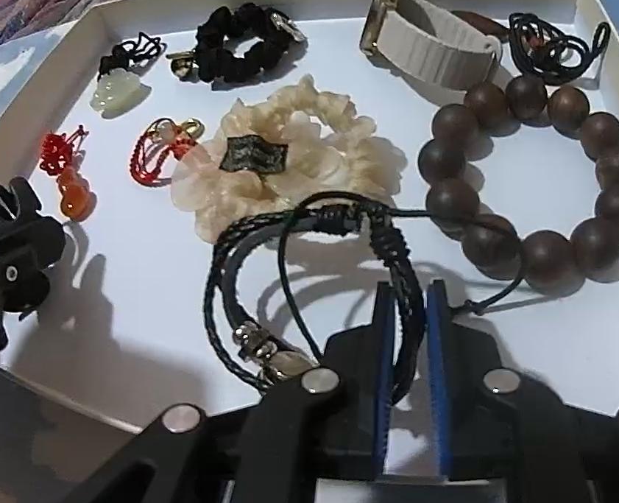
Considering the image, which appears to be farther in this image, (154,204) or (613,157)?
(154,204)

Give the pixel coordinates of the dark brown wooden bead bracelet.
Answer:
(532, 178)

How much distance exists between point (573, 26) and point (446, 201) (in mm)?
157

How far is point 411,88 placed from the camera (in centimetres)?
20.0

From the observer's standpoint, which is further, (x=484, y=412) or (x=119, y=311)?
(x=119, y=311)

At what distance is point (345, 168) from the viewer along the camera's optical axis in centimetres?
16.2

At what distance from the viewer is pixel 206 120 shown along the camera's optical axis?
218 mm

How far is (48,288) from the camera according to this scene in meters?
0.18

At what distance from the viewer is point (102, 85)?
242 millimetres

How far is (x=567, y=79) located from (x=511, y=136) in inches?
1.94

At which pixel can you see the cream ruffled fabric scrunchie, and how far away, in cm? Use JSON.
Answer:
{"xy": [289, 149], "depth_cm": 17.4}

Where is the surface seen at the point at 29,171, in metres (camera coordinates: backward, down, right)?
(-0.232, -0.038, -0.171)

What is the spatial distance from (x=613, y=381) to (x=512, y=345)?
0.04 metres

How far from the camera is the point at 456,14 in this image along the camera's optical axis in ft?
0.68

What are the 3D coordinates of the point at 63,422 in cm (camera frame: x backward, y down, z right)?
(-15.3, 7.0, -10.0)

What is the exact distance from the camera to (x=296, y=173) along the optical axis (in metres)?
0.17

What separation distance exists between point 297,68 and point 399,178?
9.4 cm

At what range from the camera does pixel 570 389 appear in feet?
0.39
